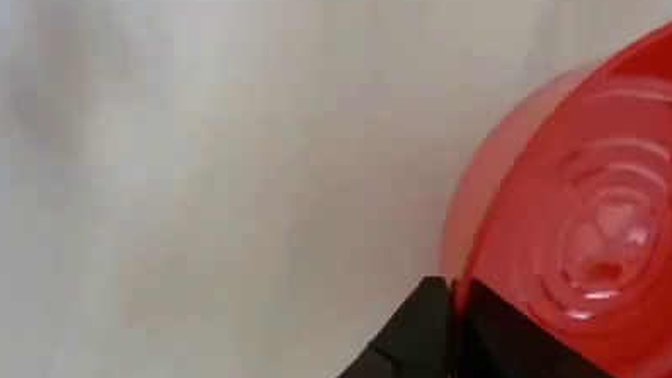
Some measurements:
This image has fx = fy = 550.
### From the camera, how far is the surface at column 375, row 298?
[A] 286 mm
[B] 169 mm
B

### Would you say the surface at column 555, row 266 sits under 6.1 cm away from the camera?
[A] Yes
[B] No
B

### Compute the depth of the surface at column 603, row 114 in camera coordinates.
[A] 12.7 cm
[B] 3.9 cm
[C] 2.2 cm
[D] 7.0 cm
A

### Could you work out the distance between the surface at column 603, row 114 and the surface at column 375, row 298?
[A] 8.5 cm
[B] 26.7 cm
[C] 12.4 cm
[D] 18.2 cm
A

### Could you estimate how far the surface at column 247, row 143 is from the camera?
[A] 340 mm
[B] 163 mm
B

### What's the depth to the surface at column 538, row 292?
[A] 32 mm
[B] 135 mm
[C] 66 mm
B

